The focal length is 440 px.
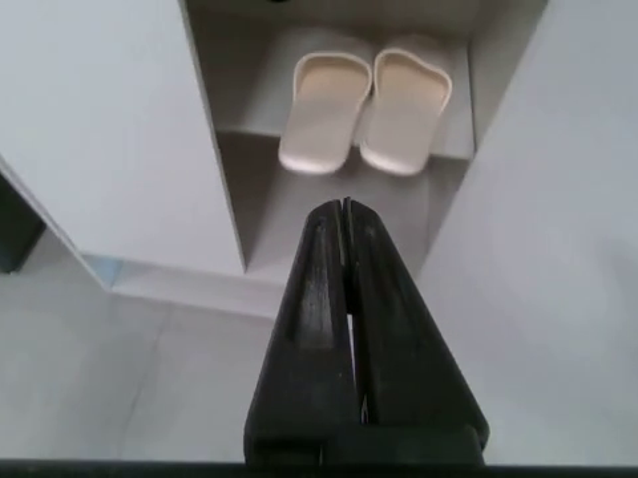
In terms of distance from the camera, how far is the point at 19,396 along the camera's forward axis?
70.8cm

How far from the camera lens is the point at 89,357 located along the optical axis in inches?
29.21

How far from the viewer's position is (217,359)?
0.73 meters

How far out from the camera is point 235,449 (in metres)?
0.66

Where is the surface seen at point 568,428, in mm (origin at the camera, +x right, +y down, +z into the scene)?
(371, 282, 651)

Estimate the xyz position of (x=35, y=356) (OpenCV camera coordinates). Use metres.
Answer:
(-0.495, 0.205, 0.745)

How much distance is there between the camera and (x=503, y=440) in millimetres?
644

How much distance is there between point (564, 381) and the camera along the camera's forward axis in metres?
0.67

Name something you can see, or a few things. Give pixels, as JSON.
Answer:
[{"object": "white wooden cabinet", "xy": [75, 120]}]

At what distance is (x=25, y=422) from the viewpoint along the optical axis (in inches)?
26.99

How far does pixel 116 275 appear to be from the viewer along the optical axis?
80.3 centimetres
